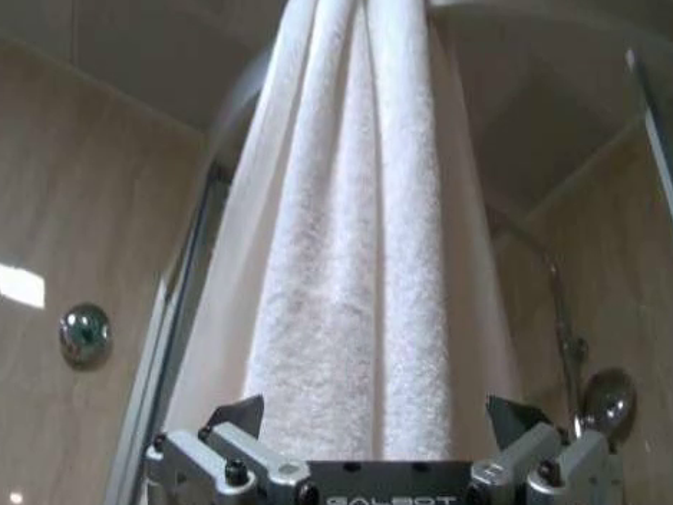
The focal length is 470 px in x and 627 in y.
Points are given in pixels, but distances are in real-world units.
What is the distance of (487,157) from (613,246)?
1.067 feet

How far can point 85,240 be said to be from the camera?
3.369 feet

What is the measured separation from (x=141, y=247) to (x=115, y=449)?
13.16 inches

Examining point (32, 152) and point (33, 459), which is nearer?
point (33, 459)

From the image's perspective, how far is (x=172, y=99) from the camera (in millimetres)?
1175

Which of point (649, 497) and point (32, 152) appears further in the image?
point (32, 152)

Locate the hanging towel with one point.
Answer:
(362, 234)

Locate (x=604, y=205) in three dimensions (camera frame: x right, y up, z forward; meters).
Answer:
(0.632, 0.082, 1.077)

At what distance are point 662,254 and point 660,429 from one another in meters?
0.267

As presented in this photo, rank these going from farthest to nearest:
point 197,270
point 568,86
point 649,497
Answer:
point 568,86, point 649,497, point 197,270

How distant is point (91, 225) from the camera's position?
1.041 metres

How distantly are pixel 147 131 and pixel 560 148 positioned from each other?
1015 mm

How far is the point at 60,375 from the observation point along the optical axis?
0.915m

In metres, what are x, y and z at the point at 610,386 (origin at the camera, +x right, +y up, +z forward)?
(0.579, -0.212, 0.962)

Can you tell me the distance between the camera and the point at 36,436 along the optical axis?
86.3 centimetres

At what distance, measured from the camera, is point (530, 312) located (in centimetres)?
117.4

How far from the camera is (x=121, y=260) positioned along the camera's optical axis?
104.3 centimetres

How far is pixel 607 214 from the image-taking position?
1068 millimetres
